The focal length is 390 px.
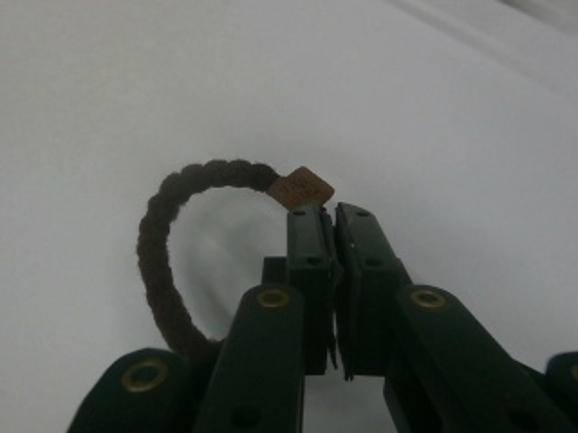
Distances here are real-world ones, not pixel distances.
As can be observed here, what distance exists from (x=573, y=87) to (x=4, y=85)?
259 mm

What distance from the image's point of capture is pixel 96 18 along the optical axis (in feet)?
0.632

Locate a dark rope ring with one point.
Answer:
(167,262)

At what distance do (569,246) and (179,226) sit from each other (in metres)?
0.148

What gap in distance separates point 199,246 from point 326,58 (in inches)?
4.19

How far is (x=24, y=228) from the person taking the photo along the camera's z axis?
0.147m

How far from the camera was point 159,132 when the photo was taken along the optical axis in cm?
16.6

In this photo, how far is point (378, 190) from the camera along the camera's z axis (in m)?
0.156

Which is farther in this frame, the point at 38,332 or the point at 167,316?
the point at 38,332

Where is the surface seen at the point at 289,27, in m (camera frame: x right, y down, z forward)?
(0.000, -0.093, 0.192)

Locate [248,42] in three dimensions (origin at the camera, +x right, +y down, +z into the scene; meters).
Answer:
(-0.019, -0.084, 0.188)

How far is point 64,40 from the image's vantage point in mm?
186

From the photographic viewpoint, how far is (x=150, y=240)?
0.095m

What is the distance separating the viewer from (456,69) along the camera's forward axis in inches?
7.21

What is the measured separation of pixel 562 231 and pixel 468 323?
11.6 centimetres

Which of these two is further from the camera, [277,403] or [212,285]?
[212,285]

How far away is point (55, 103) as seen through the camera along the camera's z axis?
0.561 ft
